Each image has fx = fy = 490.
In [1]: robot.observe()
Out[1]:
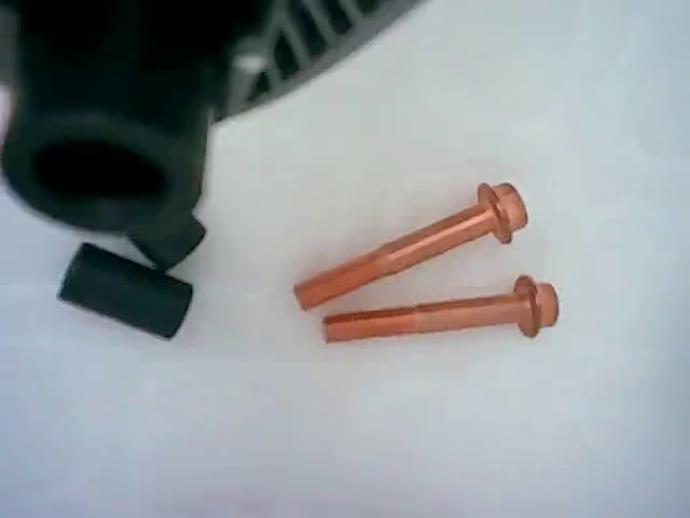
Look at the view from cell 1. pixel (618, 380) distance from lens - 29.0 cm
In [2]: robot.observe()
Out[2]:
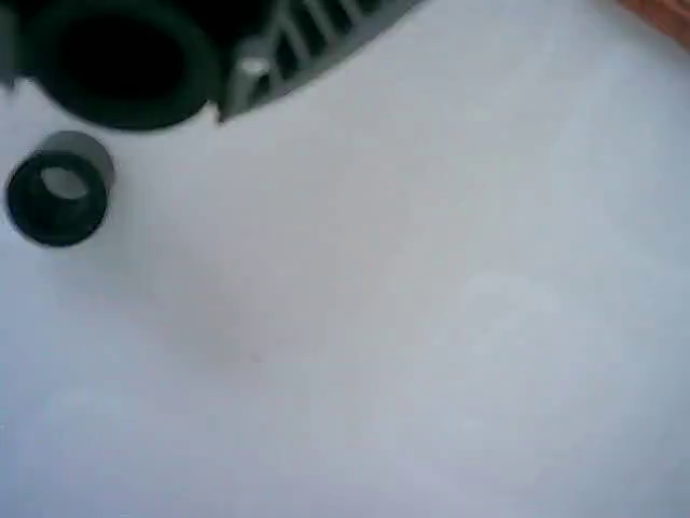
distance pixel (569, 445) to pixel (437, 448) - 6.4 cm
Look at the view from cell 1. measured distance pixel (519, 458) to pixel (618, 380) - 7.5 cm
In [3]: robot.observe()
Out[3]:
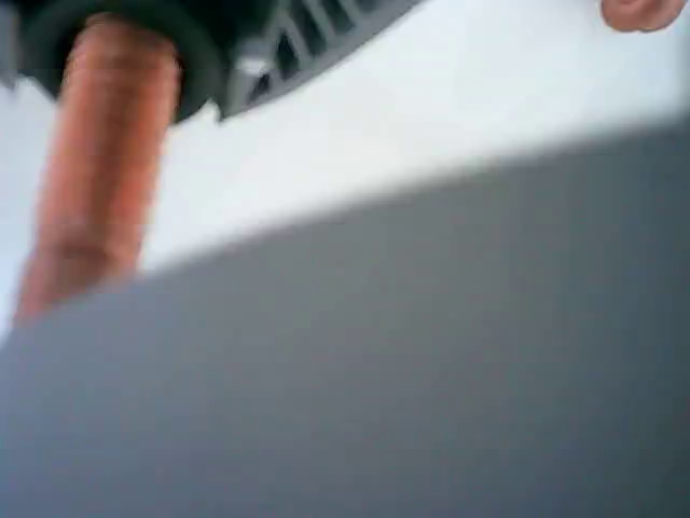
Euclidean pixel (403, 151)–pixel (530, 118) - 8.2 cm
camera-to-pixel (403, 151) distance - 31.7 cm
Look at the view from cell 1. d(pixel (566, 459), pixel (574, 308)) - 8.8 cm
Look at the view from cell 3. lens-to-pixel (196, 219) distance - 33.5 cm
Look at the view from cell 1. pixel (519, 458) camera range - 28.8 cm
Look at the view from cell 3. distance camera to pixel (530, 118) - 31.0 cm
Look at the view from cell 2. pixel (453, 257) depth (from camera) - 24.7 cm
